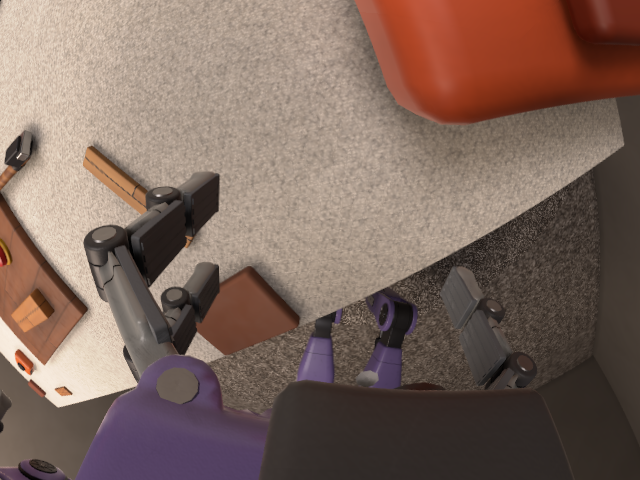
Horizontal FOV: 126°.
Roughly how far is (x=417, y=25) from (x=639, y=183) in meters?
1.263

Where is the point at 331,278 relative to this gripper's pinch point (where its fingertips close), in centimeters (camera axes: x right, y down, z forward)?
(0.6, 3.8, 21.2)

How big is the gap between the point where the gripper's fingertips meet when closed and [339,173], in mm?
166

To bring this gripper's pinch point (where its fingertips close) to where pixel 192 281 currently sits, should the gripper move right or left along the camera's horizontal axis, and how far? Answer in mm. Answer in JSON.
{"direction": "left", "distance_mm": 76}

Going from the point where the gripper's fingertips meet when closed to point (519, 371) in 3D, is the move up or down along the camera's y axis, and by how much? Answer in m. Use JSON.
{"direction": "down", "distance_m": 0.040}

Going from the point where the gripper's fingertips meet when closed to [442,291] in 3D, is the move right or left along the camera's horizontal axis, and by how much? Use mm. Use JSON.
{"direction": "right", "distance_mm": 62}

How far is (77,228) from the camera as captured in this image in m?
0.366

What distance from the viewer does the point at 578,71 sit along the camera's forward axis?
0.107 metres

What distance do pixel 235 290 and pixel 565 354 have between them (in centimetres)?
243.0

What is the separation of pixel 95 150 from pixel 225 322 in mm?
304

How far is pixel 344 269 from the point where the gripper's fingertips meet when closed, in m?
0.207

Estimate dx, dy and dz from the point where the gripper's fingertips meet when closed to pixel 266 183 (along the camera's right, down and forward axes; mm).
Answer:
(-67, -72, 157)

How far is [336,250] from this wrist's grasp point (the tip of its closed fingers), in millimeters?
192

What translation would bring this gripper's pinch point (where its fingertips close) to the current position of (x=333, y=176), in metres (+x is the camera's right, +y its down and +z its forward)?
(0.005, -0.077, 0.147)

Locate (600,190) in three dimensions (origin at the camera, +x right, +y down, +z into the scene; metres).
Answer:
(1.327, -0.234, 0.912)

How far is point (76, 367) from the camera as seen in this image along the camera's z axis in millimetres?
646

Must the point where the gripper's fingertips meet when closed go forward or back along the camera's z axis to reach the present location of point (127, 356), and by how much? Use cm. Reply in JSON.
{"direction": "back", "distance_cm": 6.0}

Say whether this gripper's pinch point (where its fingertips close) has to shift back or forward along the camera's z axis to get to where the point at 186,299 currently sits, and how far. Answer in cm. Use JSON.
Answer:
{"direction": "back", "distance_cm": 2.4}

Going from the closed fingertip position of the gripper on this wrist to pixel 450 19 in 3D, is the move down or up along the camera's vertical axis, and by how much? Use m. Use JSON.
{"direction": "up", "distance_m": 0.124}

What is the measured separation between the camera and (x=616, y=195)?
0.794 metres
